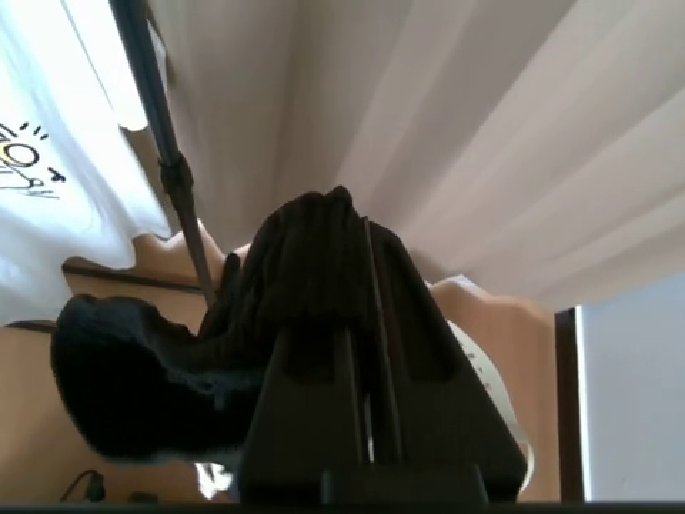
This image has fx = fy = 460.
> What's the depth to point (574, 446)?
125.4 centimeters.
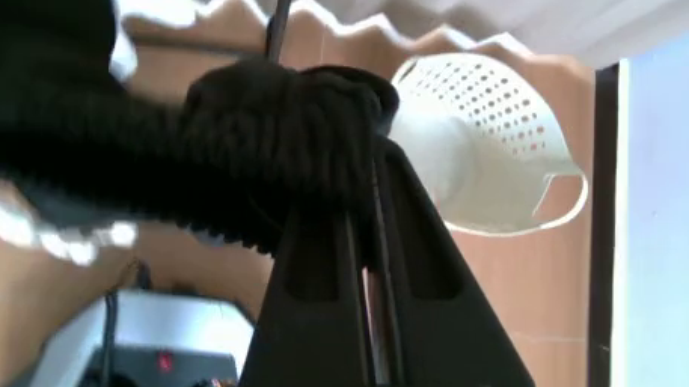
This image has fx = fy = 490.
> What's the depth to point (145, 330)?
95.1 centimeters.
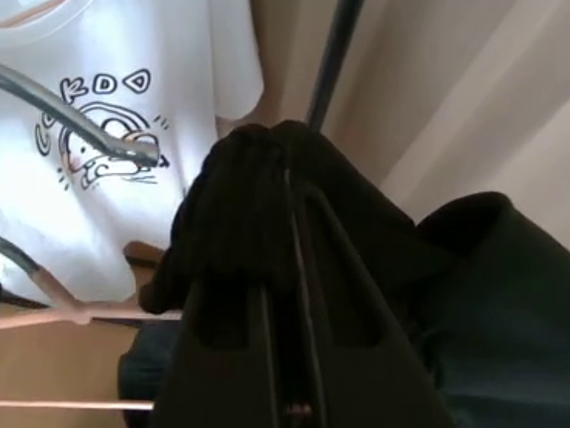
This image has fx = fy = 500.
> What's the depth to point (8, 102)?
46.6 centimeters.
